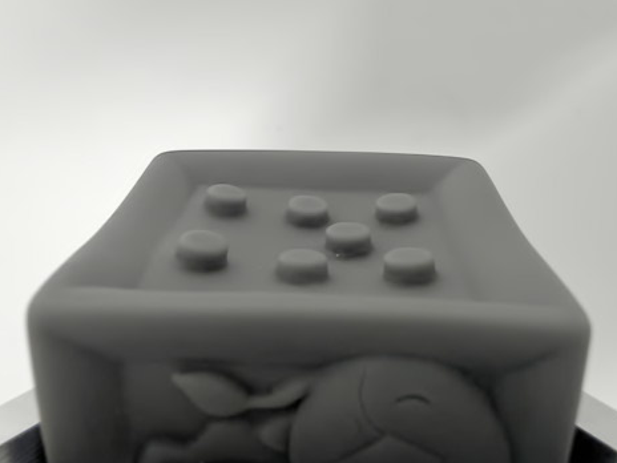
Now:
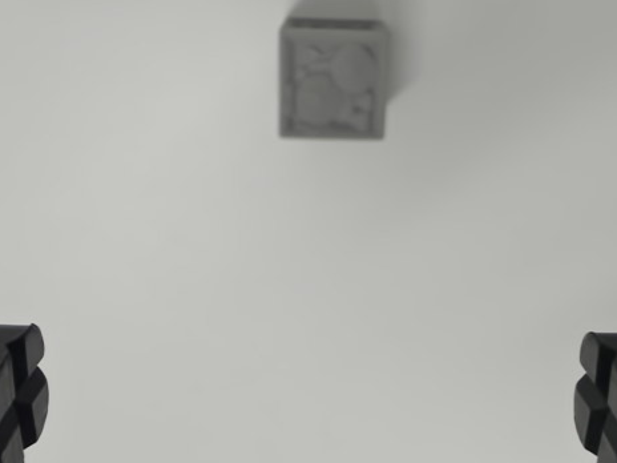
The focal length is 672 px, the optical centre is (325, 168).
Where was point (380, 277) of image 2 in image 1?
out of view
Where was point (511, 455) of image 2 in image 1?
out of view
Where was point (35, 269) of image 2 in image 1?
out of view
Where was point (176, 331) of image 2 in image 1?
out of view
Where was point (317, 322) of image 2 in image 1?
out of view
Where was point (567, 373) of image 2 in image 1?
out of view
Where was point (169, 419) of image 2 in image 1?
out of view
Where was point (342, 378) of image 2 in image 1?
out of view
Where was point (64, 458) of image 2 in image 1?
out of view
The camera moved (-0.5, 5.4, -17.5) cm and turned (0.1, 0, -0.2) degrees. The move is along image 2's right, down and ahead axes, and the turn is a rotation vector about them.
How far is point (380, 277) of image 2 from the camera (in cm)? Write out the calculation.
In image 1: out of view, so can't triangulate
Estimated depth ≈ 42.1 cm
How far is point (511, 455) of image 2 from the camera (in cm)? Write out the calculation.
In image 1: out of view, so can't triangulate
Estimated depth ≈ 45.9 cm
